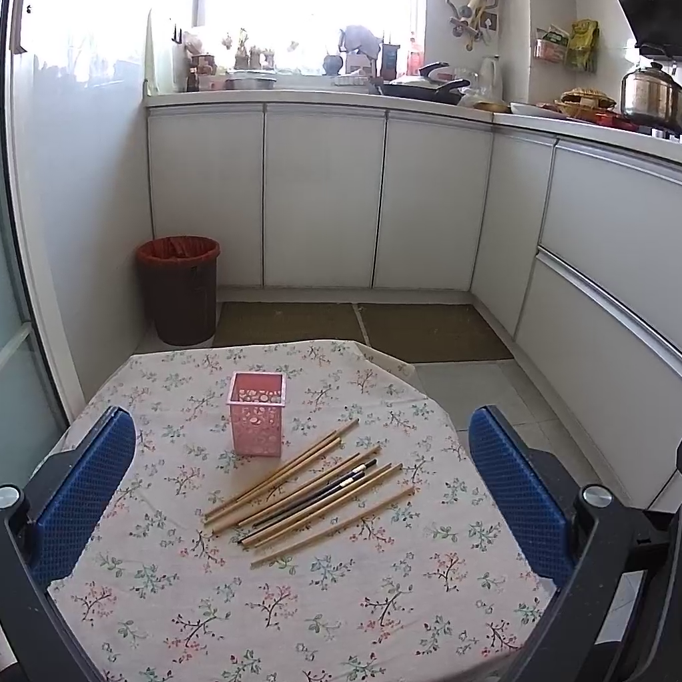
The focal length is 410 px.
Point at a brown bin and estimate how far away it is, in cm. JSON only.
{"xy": [176, 268], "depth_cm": 116.0}
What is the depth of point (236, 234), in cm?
142.7
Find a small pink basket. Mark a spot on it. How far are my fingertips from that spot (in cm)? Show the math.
Where the fingertips would meet: pixel (303, 404), depth ≈ 13.1 cm
Small pink basket: pixel (250, 434), depth ≈ 54.3 cm
Forward = object depth - fingertip depth = 54.3 - 13.1 = 41.2 cm
Right of the fingertips ≈ -7.4 cm
Down from the fingertips ≈ 15.4 cm
Total distance = √(forward² + right² + down²) = √(41.2² + (-7.4)² + 15.4²) = 44.6 cm
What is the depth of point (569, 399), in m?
0.896
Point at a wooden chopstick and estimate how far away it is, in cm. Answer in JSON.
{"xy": [305, 542], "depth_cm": 42.8}
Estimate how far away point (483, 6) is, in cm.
144.5
